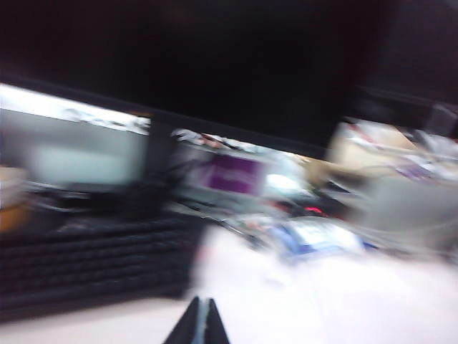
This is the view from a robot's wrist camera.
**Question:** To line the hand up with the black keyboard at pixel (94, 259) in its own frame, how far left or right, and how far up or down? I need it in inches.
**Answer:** To center the black keyboard at pixel (94, 259) on the tool axis, the gripper moves 8 in left and 11 in down.

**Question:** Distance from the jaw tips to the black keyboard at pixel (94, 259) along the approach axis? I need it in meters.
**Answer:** Around 0.29 m to go.

